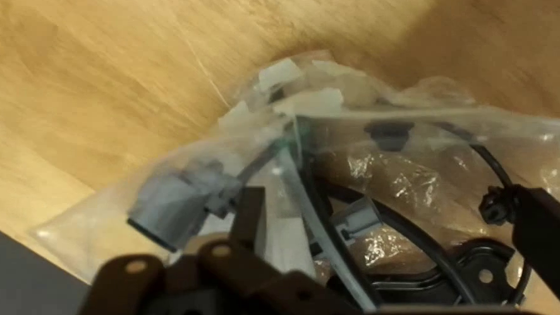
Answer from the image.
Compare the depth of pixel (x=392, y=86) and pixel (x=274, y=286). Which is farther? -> Pixel (x=392, y=86)
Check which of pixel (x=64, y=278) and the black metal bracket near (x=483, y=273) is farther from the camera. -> Pixel (x=64, y=278)
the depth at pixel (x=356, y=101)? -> 21.2 centimetres
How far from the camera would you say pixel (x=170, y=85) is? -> 23.9 centimetres
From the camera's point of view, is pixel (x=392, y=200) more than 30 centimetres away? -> No
